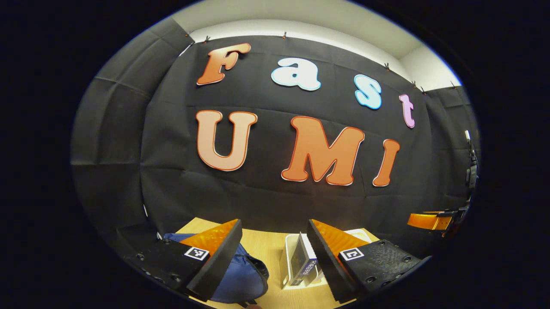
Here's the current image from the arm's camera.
What is the distance between the surface at (359,159) and the desk at (266,247), measured point to point? No need to be exact. Reply in plain English.

Looks like 712 mm.

Distance of the desk at (266,247) from the lens? No need to be exact. Reply in plain English.

Roughly 556 mm.

How far into the scene is the surface at (359,159), counting from the camera? No need to be exact. Reply in plain English.

Its depth is about 637 mm.

Compute the depth of the surface at (344,154) in camera coordinates. No need to be exact. Reply in plain English.

Roughly 626 mm from the viewpoint.

